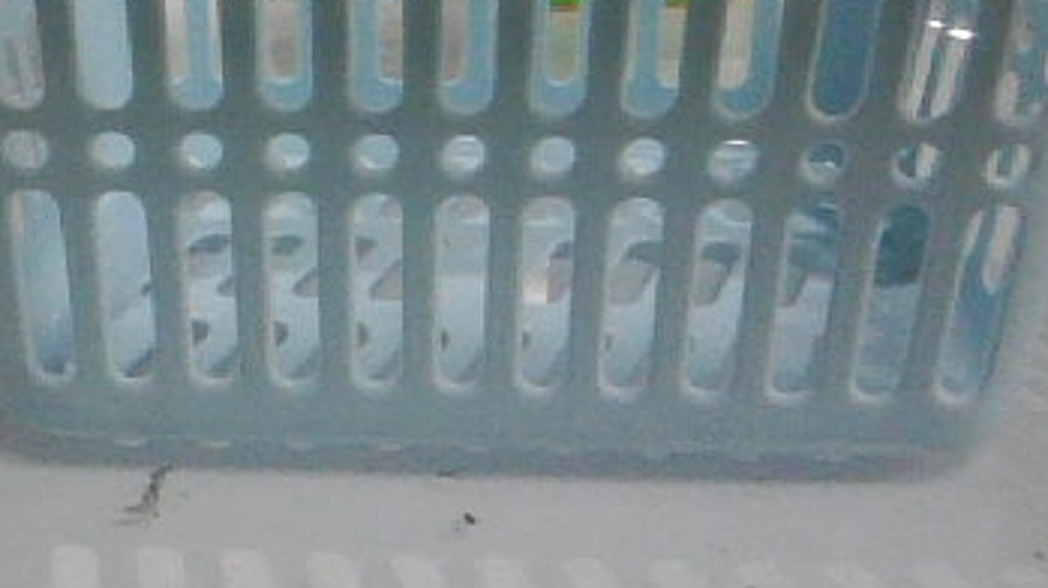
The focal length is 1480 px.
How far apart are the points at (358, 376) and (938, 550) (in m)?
0.138
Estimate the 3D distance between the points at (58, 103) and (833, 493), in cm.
20.4
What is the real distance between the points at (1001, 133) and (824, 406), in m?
0.077
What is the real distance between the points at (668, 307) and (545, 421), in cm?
4.2
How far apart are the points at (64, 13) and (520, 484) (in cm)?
15.8
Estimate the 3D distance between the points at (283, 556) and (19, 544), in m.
0.061
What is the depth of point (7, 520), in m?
0.347
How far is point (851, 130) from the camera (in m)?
0.310
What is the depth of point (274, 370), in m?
0.346
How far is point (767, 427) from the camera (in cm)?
34.7
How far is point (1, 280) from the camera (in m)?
0.340
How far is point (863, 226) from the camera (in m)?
0.321
